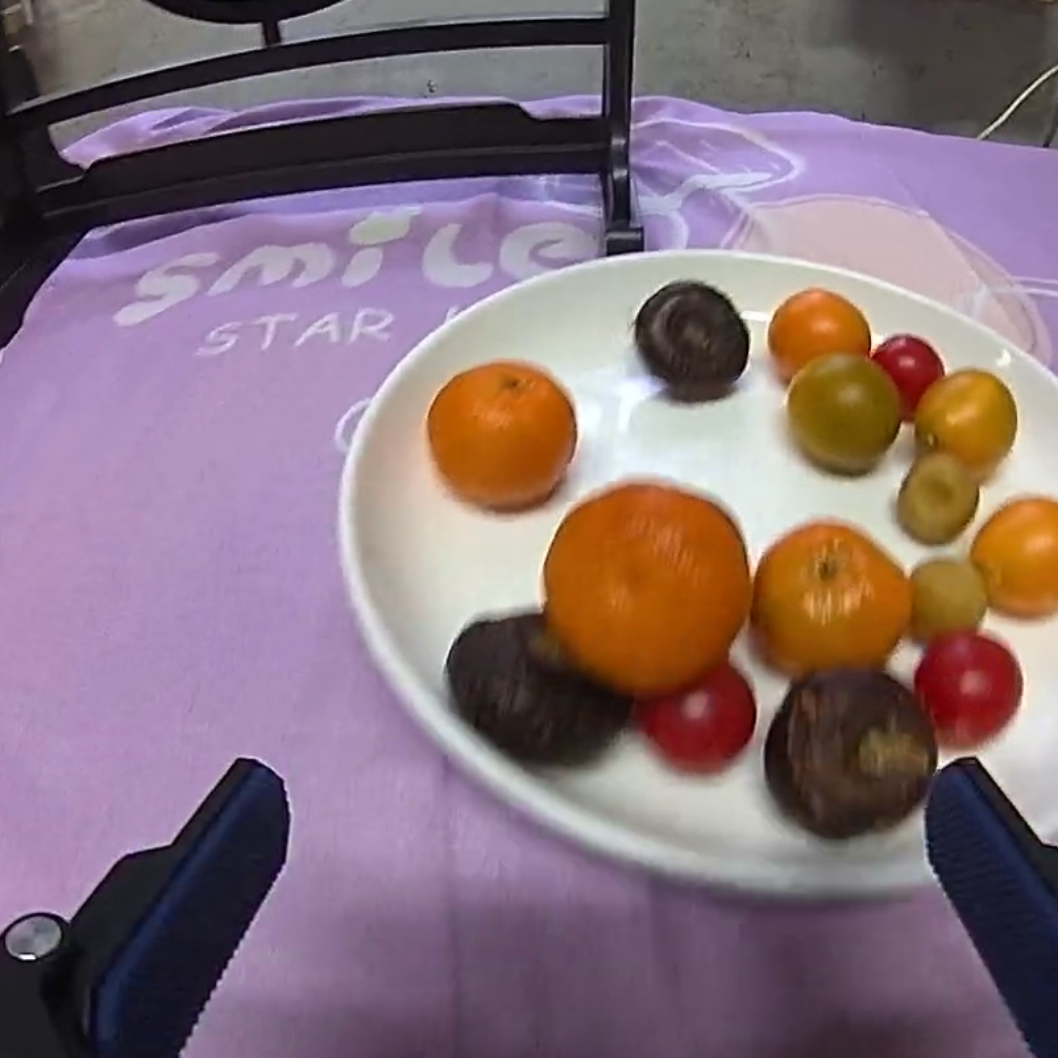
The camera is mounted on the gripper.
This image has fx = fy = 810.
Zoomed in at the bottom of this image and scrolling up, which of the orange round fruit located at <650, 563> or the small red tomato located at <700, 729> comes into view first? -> The small red tomato.
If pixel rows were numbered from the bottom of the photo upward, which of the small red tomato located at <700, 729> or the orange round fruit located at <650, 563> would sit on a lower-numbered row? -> The small red tomato.
